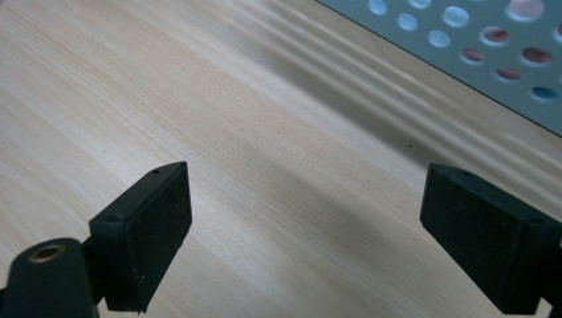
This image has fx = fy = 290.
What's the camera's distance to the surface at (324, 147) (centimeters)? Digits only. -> 14.4
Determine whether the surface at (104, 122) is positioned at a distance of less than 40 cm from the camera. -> yes
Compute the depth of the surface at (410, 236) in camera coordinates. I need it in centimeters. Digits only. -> 13.3
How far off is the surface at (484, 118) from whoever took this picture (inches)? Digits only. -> 5.4
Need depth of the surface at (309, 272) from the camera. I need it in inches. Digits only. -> 5.4
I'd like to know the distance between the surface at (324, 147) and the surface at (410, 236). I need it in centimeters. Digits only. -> 5.8
